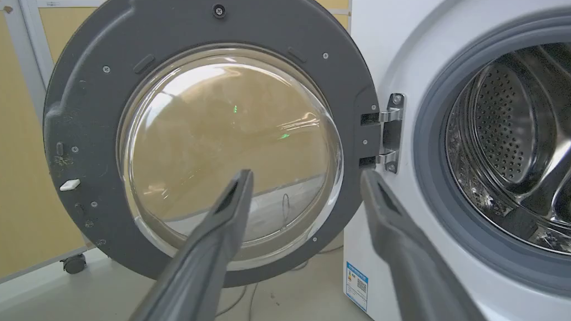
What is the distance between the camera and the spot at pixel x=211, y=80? Approximately 13.4 inches.
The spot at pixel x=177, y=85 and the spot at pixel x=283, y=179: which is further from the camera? The spot at pixel x=283, y=179.
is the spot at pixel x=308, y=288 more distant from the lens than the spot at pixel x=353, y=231 Yes.
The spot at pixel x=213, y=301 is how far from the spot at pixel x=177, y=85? Approximately 12.3 inches.
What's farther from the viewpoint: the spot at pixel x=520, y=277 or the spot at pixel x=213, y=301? The spot at pixel x=520, y=277.
